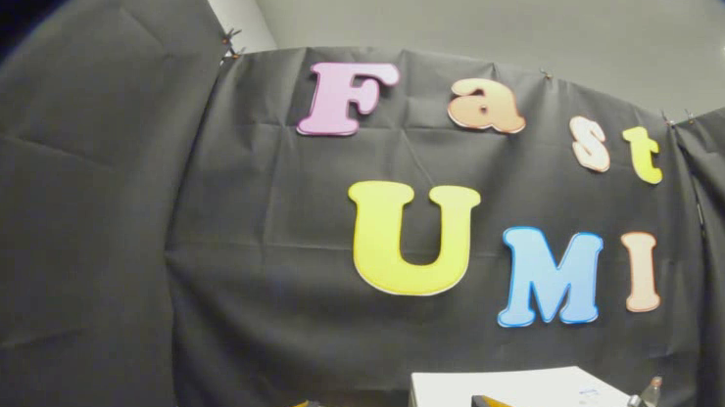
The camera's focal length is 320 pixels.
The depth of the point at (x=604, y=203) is 33.4 inches.
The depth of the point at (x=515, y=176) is 34.8 inches.
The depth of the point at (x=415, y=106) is 38.3 inches.
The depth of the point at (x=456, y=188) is 34.1 inches.
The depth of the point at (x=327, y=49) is 42.7 inches.
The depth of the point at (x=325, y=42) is 92.8 inches.
